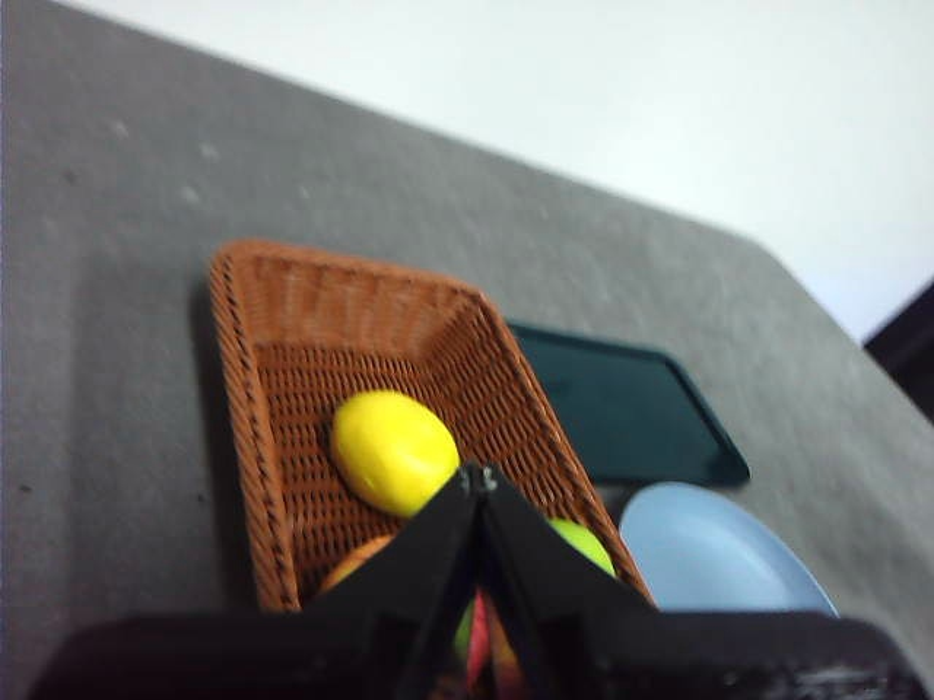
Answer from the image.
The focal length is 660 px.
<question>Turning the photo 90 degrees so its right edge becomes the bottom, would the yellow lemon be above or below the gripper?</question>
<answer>above</answer>
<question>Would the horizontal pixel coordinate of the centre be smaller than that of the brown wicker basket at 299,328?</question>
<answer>no</answer>
